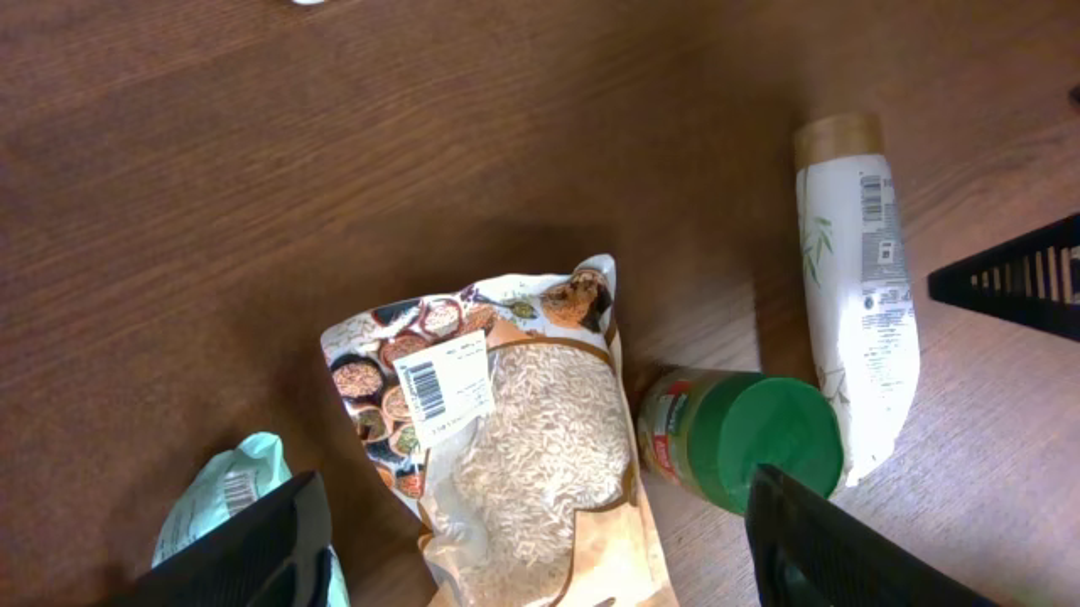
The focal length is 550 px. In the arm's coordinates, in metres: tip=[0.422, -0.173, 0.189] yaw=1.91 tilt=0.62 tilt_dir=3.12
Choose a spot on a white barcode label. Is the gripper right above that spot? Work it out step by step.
White barcode label: pixel (441, 371)
Spot straight below the gripper: (456, 418)
Offset right in the image ~ -0.008 m
Offset up in the image ~ 0.021 m
Image right, in the arm's axes = (cos(yaw), sin(yaw)) = (cos(1.91), sin(1.91)) = (-0.333, 0.943)
Image up, in the arm's axes = (-sin(yaw), cos(yaw)) = (-0.943, -0.333)
Move = offset right * image right + offset up * image up = -0.008 * (-0.333, 0.943) + 0.021 * (-0.943, -0.333) = (-0.017, -0.015) m
Target = tip + move = (0.422, -0.173) + (-0.017, -0.015) = (0.405, -0.188) m
Length of the move = sqrt((-0.017)**2 + (-0.015)**2) = 0.023 m
Lined up (within 0.02 m)? 0.023 >= 0.02, so no
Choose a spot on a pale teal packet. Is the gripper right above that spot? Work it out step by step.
Pale teal packet: pixel (245, 471)
Spot straight below the gripper: (456, 418)
Offset right in the image ~ -0.087 m
Offset up in the image ~ -0.021 m
Image right, in the arm's axes = (cos(yaw), sin(yaw)) = (cos(1.91), sin(1.91)) = (-0.333, 0.943)
Image up, in the arm's axes = (-sin(yaw), cos(yaw)) = (-0.943, -0.333)
Move = offset right * image right + offset up * image up = -0.087 * (-0.333, 0.943) + (-0.021) * (-0.943, -0.333) = (0.049, -0.075) m
Target = tip + move = (0.422, -0.173) + (0.049, -0.075) = (0.471, -0.248) m
Length of the move = sqrt(0.049**2 + (-0.075)**2) = 0.090 m
Lined up (within 0.02 m)? 0.090 >= 0.02, so no
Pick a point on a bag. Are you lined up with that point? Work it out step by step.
Bag: pixel (475, 370)
Spot straight below the gripper: (456, 418)
Offset right in the image ~ 0.009 m
Offset up in the image ~ 0.021 m
Image right, in the arm's axes = (cos(yaw), sin(yaw)) = (cos(1.91), sin(1.91)) = (-0.333, 0.943)
Image up, in the arm's axes = (-sin(yaw), cos(yaw)) = (-0.943, -0.333)
Move = offset right * image right + offset up * image up = 0.009 * (-0.333, 0.943) + 0.021 * (-0.943, -0.333) = (-0.023, 0.001) m
Target = tip + move = (0.422, -0.173) + (-0.023, 0.001) = (0.399, -0.172) m
Length of the move = sqrt((-0.023)**2 + 0.001**2) = 0.023 m
Lined up (within 0.02 m)? 0.023 >= 0.02, so no
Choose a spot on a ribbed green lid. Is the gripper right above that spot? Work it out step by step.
Ribbed green lid: pixel (766, 418)
Spot straight below the gripper: (456, 418)
Offset right in the image ~ 0.131 m
Offset up in the image ~ 0.002 m
Image right, in the arm's axes = (cos(yaw), sin(yaw)) = (cos(1.91), sin(1.91)) = (-0.333, 0.943)
Image up, in the arm's axes = (-sin(yaw), cos(yaw)) = (-0.943, -0.333)
Move = offset right * image right + offset up * image up = 0.131 * (-0.333, 0.943) + 0.002 * (-0.943, -0.333) = (-0.046, 0.123) m
Target = tip + move = (0.422, -0.173) + (-0.046, 0.123) = (0.376, -0.050) m
Length of the move = sqrt((-0.046)**2 + 0.123**2) = 0.131 m
Lined up (within 0.02 m)? 0.131 >= 0.02, so no
